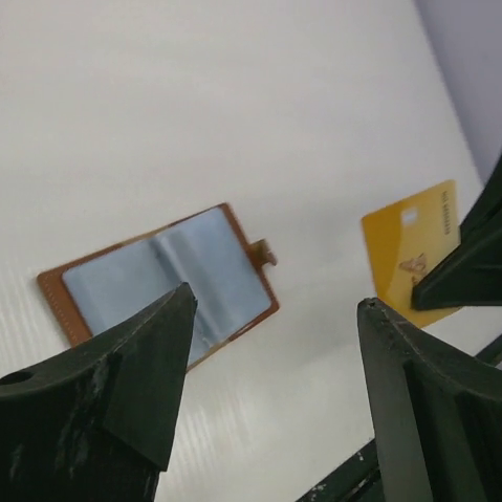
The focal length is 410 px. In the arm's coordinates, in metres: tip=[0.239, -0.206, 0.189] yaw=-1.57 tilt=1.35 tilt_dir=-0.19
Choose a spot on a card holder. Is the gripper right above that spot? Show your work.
Card holder: pixel (91, 292)
Spot straight below the gripper: (124, 362)
Gap right in the picture ≈ -0.030 m
Gap up in the picture ≈ 0.040 m
Picture right, in the arm's axes = (cos(yaw), sin(yaw)) = (cos(-1.57), sin(-1.57)) = (0.001, -1.000)
Picture up, in the arm's axes = (-sin(yaw), cos(yaw)) = (1.000, 0.001)
Move = gap right × picture right + gap up × picture up = -0.030 × (0.001, -1.000) + 0.040 × (1.000, 0.001) = (0.040, 0.030) m
New position = tip + move = (0.239, -0.206) + (0.040, 0.030) = (0.279, -0.176) m
Length of the move = √(0.040² + 0.030²) = 0.050 m
Lined up (within 0.02 m)? 0.050 ≥ 0.02, so no
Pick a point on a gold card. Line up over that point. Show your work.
Gold card: pixel (411, 234)
Spot straight below the gripper: (124, 362)
Gap right in the picture ≈ 0.077 m
Gap up in the picture ≈ 0.050 m
Picture right, in the arm's axes = (cos(yaw), sin(yaw)) = (cos(-1.57), sin(-1.57)) = (0.001, -1.000)
Picture up, in the arm's axes = (-sin(yaw), cos(yaw)) = (1.000, 0.001)
Move = gap right × picture right + gap up × picture up = 0.077 × (0.001, -1.000) + 0.050 × (1.000, 0.001) = (0.050, -0.077) m
New position = tip + move = (0.239, -0.206) + (0.050, -0.077) = (0.289, -0.283) m
Length of the move = √(0.050² + (-0.077)²) = 0.092 m
Lined up before moving (within 0.02 m)? 0.092 ≥ 0.02, so no
